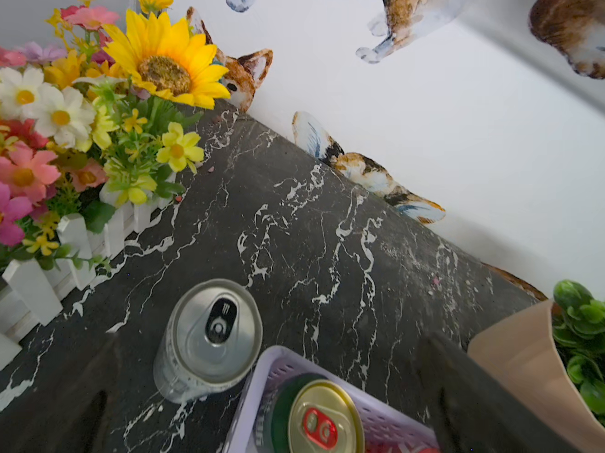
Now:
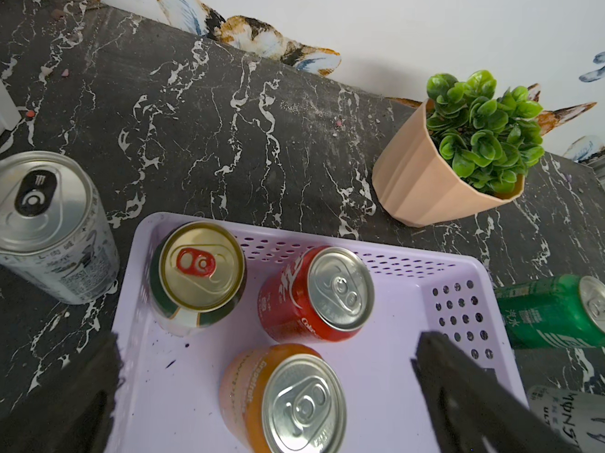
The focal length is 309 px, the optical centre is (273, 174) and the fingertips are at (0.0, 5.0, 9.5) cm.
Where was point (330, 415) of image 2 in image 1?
out of view
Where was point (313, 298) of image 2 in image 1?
out of view
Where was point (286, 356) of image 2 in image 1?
out of view
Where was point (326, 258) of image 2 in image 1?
out of view
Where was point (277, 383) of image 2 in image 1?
out of view
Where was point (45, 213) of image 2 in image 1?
[224, 343]
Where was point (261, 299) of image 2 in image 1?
out of view
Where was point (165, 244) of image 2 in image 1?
[296, 396]
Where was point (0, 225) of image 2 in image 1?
[191, 344]
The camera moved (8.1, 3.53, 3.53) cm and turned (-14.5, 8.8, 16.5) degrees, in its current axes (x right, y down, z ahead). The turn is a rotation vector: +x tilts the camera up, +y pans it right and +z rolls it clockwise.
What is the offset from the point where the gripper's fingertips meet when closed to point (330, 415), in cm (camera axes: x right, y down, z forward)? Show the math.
In image 1: out of view, so can't triangulate
Depth by eye ≈ 18.7 cm
Right of the camera ≈ 3.5 cm
Down from the camera ≈ 13.8 cm
Offset = (right, down, depth) − fingertips = (3.5, 13.8, 18.7) − (0.0, 5.0, 9.5) = (3.5, 8.8, 9.2) cm
Would closing now pinch that exact spot? no
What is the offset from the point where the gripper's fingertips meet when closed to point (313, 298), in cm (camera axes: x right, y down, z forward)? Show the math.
In image 1: out of view, so can't triangulate
Depth by eye ≈ 21.6 cm
Right of the camera ≈ 2.8 cm
Down from the camera ≈ 8.2 cm
Offset = (right, down, depth) − fingertips = (2.8, 8.2, 21.6) − (0.0, 5.0, 9.5) = (2.8, 3.2, 12.1) cm
Would closing now pinch that exact spot? no
